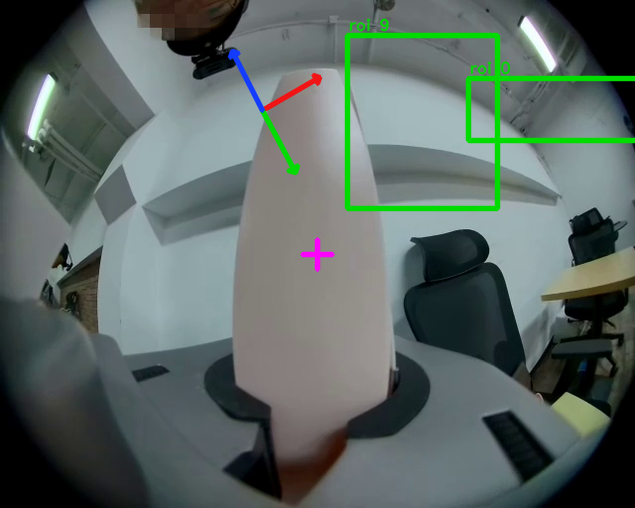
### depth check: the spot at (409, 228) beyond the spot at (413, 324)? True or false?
True

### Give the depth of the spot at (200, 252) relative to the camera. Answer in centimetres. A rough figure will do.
52 centimeters

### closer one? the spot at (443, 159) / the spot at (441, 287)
The spot at (441, 287)

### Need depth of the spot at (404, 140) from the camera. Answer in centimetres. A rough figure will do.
45 centimeters

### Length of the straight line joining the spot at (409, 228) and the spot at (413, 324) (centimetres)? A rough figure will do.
37 centimeters

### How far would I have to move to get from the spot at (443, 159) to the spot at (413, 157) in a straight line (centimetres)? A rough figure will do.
18 centimeters

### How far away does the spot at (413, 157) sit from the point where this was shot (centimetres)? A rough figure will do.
51 centimeters

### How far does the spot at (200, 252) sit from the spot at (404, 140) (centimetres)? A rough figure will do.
92 centimeters

